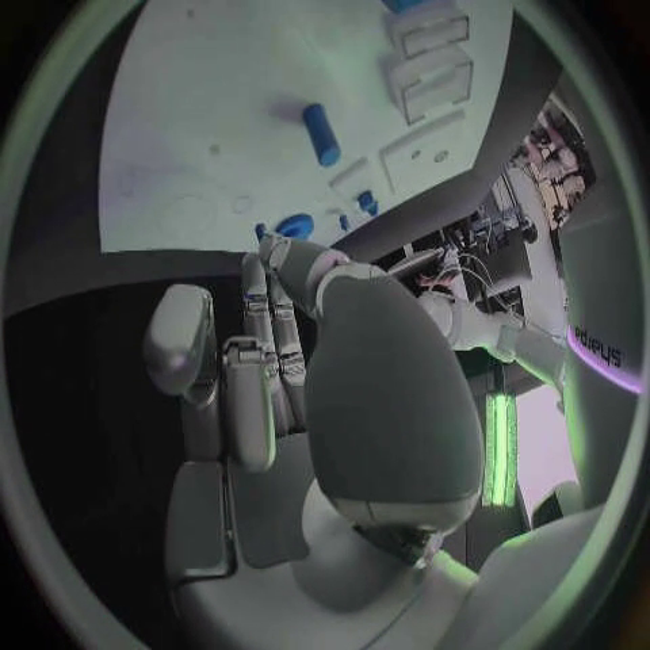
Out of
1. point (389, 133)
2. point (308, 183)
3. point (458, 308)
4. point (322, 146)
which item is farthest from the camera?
point (458, 308)

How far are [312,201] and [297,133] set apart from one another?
105 millimetres

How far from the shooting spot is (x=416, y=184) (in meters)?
0.25

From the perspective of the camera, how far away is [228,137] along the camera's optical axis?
0.09 metres

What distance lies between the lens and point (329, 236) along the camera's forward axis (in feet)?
1.14

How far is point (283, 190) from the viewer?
18.2 cm

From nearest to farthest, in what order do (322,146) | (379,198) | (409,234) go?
1. (322,146)
2. (379,198)
3. (409,234)

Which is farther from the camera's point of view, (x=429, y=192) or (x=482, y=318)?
(x=482, y=318)

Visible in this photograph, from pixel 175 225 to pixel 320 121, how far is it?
0.546 feet

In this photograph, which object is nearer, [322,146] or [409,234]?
[322,146]

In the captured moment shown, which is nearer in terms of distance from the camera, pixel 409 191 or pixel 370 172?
pixel 370 172

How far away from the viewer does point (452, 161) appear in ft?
0.64

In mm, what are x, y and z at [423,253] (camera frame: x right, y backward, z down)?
(1002, -1563, -554)

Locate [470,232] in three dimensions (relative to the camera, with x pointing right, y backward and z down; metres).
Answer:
(0.635, -0.578, -0.313)

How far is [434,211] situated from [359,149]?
0.37m

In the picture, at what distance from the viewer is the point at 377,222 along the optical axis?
1.222 ft

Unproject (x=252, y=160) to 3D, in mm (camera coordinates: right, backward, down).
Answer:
(-58, -125, -112)

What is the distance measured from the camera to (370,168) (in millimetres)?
187

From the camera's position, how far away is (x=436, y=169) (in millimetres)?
211

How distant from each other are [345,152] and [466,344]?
432mm

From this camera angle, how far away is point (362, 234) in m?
0.42

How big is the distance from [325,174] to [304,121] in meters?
0.08

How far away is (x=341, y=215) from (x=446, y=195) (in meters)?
0.28
